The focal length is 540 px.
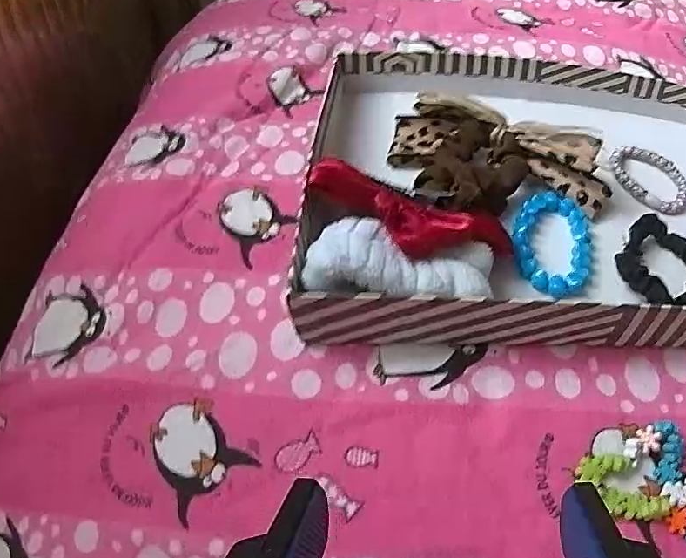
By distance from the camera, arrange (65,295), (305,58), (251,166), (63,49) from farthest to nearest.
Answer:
(63,49), (305,58), (251,166), (65,295)

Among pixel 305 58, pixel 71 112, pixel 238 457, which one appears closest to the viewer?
pixel 238 457

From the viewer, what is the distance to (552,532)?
18.3 centimetres

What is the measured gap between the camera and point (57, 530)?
0.646 ft

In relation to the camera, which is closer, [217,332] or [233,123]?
[217,332]

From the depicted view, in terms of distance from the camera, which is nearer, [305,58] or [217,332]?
[217,332]

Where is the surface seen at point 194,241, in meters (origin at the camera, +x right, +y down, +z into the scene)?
(-0.084, -0.022, 0.295)

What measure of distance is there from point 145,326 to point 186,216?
0.075 metres

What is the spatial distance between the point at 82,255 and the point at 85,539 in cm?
16.5

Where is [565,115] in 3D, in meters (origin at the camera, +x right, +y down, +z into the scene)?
(0.158, -0.126, 0.363)

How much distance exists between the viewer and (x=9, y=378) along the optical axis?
0.825 feet

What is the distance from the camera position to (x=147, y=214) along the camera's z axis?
312 mm

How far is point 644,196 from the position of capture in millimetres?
296

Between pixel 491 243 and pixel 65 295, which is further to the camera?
pixel 65 295

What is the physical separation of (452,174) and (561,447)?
154mm

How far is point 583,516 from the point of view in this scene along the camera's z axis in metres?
0.091

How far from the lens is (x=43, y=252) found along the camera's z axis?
0.482 m

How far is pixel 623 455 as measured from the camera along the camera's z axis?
195 millimetres

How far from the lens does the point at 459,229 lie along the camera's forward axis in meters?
0.239

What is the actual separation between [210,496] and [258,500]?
0.069ft

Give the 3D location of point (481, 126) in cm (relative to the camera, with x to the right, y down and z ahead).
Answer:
(7.9, -9.2, 30.4)

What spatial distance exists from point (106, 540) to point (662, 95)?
1.498 feet

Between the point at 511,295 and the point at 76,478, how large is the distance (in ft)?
0.744
